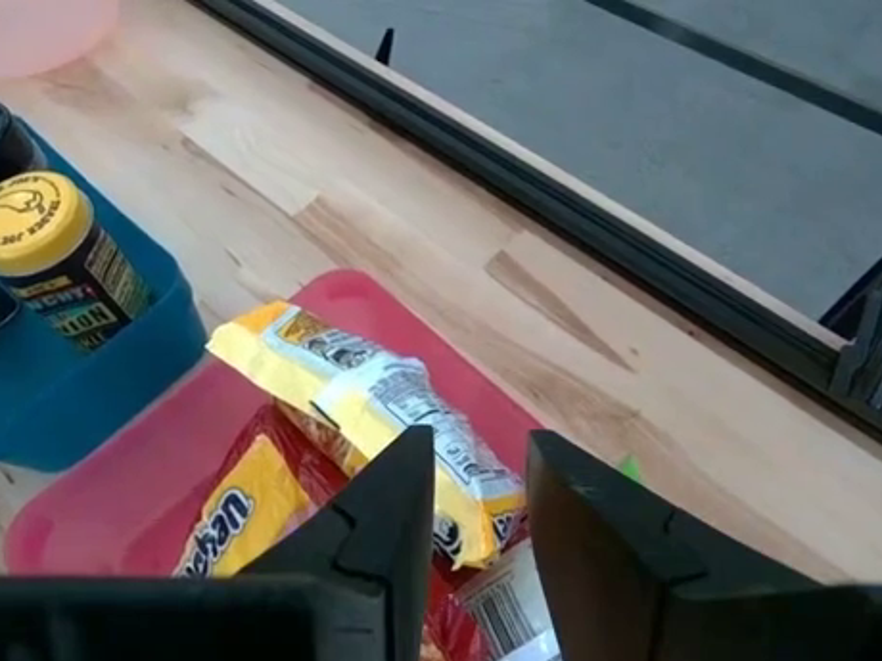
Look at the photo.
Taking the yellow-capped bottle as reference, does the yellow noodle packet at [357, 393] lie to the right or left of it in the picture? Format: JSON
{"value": "right"}
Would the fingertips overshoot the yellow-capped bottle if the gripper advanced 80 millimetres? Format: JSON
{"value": false}
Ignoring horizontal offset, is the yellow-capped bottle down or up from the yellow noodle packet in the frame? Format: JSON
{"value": "up"}
